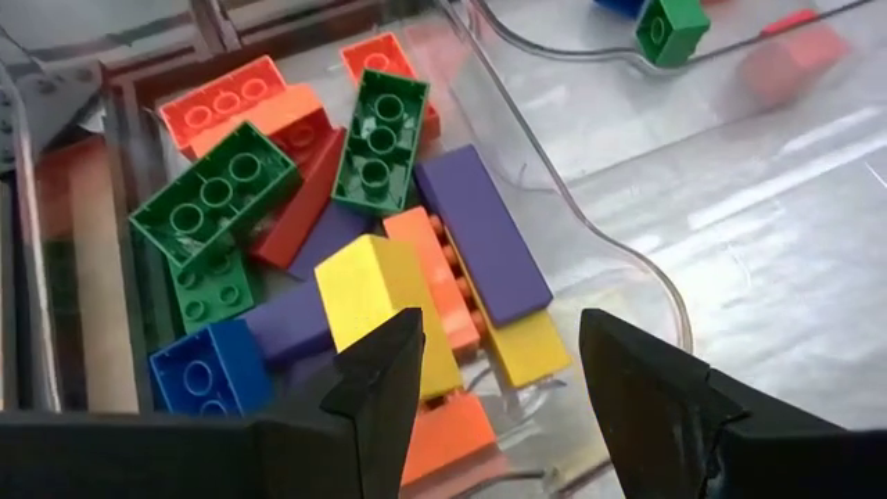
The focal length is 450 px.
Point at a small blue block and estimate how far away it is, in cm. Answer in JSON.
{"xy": [208, 369], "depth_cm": 16.8}
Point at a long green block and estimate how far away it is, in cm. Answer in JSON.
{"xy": [208, 208], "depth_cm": 19.7}
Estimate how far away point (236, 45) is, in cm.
26.5
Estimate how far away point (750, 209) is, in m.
0.233
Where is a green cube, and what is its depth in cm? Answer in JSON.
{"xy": [672, 27], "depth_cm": 23.6}
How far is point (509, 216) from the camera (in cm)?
19.0
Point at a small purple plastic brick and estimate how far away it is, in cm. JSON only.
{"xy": [458, 187], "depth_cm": 19.7}
